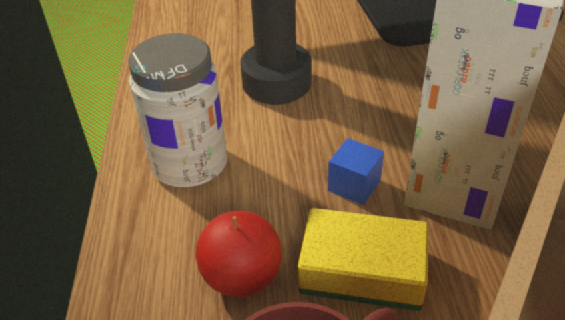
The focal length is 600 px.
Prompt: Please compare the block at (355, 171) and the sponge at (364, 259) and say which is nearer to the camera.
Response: the sponge

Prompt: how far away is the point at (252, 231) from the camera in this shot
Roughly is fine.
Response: Around 16 in.

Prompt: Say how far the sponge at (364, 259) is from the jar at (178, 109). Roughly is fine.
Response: ~7 in

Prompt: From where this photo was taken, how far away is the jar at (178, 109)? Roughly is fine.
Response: I'd say 18 in.

